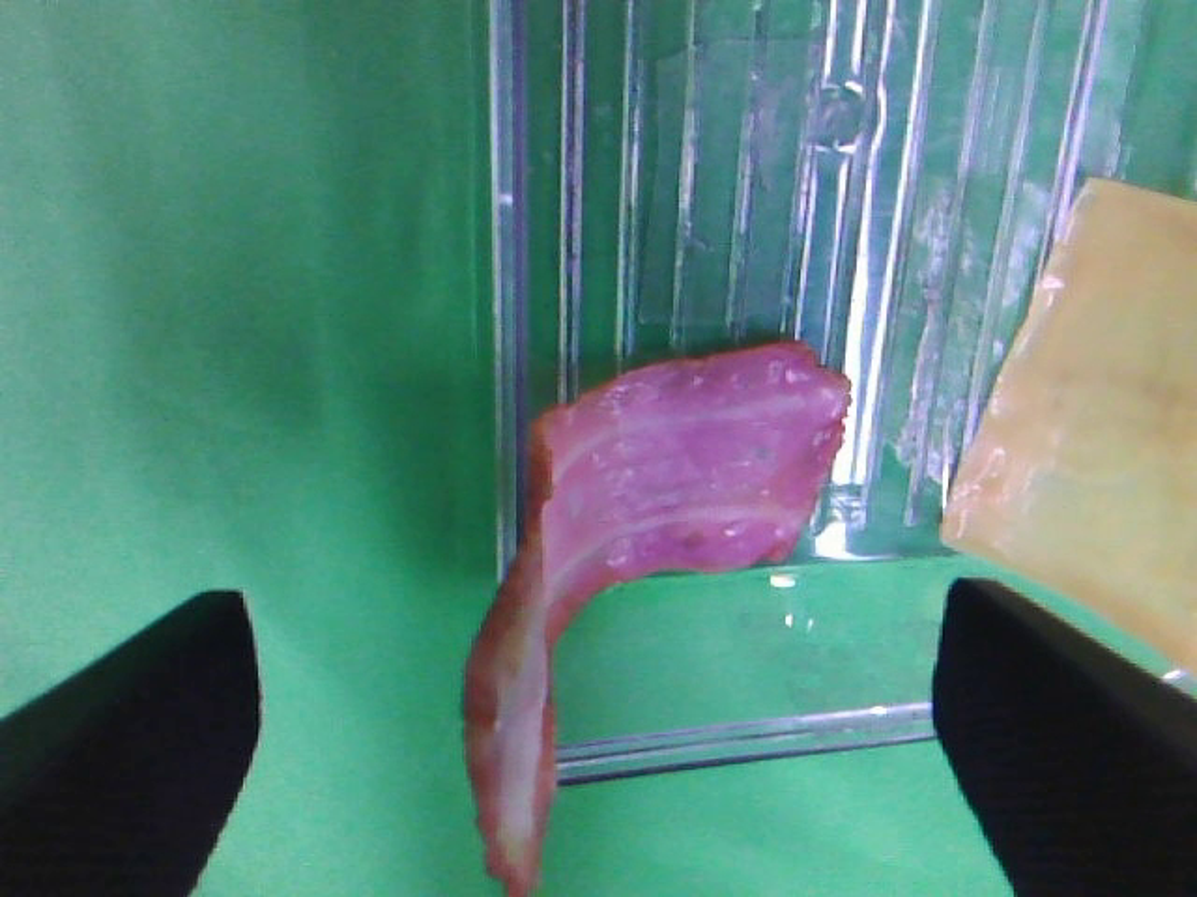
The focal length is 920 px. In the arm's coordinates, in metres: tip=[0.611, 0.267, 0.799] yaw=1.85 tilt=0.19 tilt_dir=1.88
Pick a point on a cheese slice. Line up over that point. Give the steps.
Cheese slice: at (1074, 490)
Spot straight below the gripper: (541, 500)
Gap right in the picture ≈ 0.108 m
Gap up in the picture ≈ -0.006 m
Picture right, in the arm's axes = (cos(yaw), sin(yaw)) = (cos(1.85), sin(1.85)) = (-0.276, 0.961)
Picture up, in the arm's axes = (-sin(yaw), cos(yaw)) = (-0.961, -0.276)
Move = gap right × picture right + gap up × picture up = 0.108 × (-0.276, 0.961) + (-0.006) × (-0.961, -0.276) = (-0.024, 0.105) m
Target = tip + move = (0.611, 0.267) + (-0.024, 0.105) = (0.587, 0.372) m
Distance to move = √((-0.024)² + 0.105²) = 0.108 m
Already lined up (within 0.02 m)? 0.108 ≥ 0.02, so no
